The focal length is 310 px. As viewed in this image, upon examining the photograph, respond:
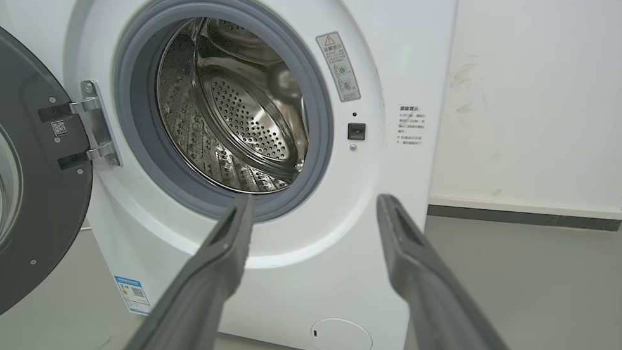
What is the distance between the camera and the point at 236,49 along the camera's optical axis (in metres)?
0.790

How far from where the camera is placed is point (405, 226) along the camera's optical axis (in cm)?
9.5

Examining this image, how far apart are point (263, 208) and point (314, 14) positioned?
0.938ft

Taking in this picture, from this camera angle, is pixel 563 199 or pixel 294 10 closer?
pixel 294 10

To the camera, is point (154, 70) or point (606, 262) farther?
point (606, 262)

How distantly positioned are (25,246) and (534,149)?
1.186 metres

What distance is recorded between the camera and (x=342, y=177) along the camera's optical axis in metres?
0.444

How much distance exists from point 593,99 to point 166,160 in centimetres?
105.9

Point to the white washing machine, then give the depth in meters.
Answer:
(312, 290), 0.531 meters

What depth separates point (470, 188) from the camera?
100.7cm

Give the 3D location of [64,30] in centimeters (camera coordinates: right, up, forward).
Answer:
(-34.5, 20.2, 43.1)

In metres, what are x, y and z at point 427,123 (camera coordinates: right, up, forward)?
(0.134, 0.059, 0.365)

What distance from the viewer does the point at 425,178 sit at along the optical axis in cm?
39.4

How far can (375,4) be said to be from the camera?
1.074 feet

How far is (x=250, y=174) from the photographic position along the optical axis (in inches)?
33.07

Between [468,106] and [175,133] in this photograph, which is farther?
[468,106]

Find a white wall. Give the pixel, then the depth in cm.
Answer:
(553, 75), 82.1 cm

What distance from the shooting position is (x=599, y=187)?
91.0 cm

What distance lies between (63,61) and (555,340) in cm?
104.4
